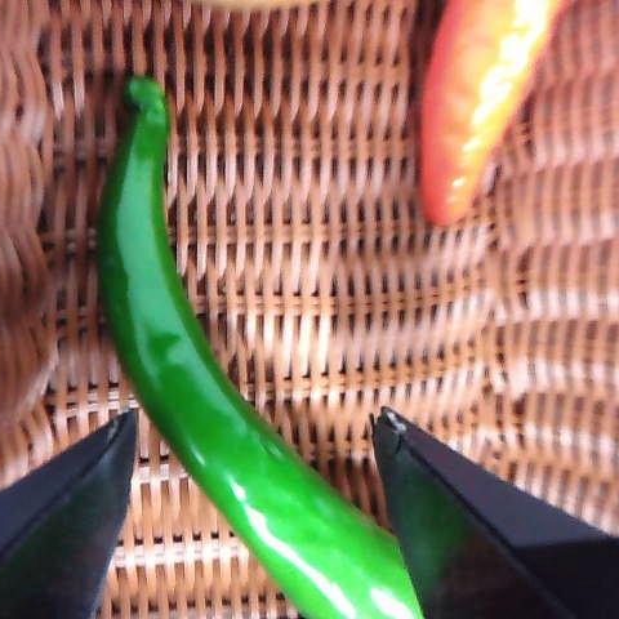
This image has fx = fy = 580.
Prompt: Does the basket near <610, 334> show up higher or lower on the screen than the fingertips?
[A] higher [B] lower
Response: A

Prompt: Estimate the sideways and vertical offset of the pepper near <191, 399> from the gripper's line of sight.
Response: 16 mm to the left, 4 mm up

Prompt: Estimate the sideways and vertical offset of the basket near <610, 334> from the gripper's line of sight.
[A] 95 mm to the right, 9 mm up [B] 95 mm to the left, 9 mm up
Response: A

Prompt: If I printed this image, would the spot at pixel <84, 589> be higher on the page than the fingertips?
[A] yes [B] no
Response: B

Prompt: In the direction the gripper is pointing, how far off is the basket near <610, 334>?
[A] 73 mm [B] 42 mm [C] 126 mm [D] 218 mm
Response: B

